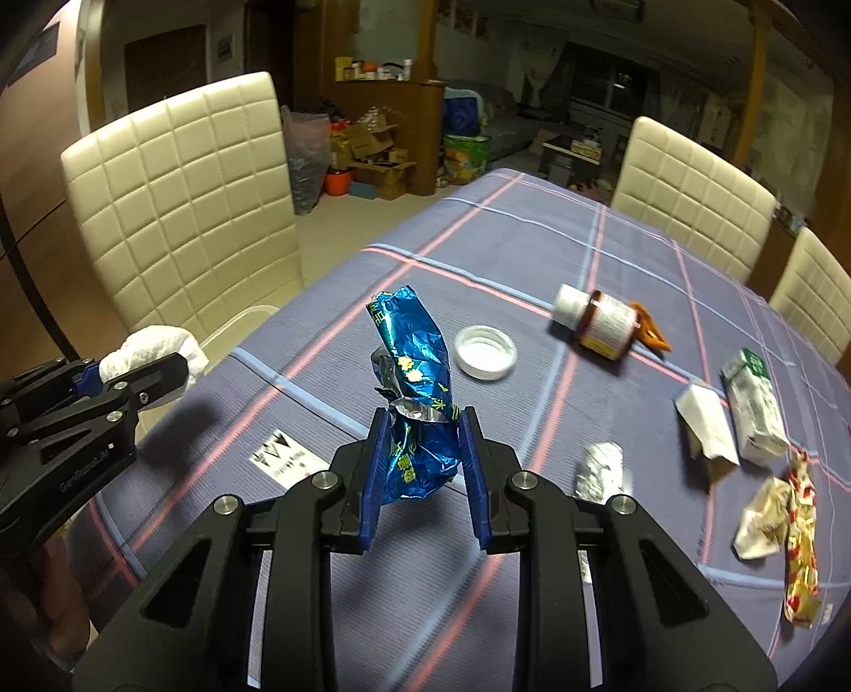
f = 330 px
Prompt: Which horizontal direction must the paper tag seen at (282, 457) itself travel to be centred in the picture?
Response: Right

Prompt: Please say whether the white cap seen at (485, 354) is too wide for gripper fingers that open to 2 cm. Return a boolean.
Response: True

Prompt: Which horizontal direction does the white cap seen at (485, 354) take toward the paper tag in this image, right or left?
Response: Left

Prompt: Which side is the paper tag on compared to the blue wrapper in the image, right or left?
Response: Left

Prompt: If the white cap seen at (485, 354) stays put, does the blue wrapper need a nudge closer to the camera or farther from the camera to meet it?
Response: Farther

